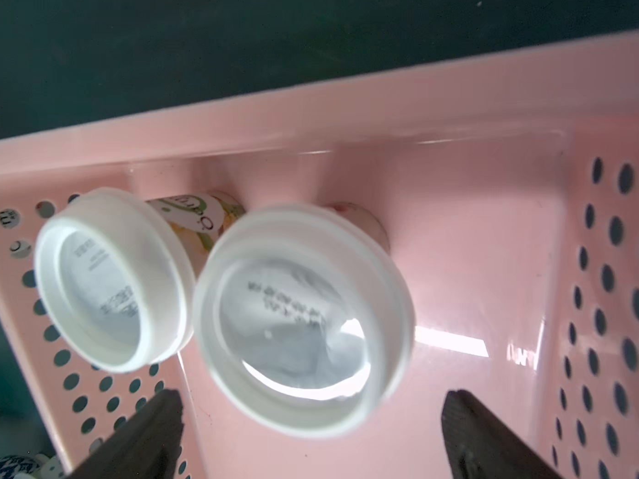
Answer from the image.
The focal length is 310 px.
The camera depth at pixel (52,67) is twenty centimetres.
Pixel (372,265) and pixel (94,259) sit about eleven centimetres from each other.
The estimated distance from pixel (52,67) to pixel (335,405) is twenty-six centimetres.
The picture puts pixel (145,35) at a depth of seventeen centimetres.
distance from pixel (255,322) to pixel (145,35) is roughly seventeen centimetres
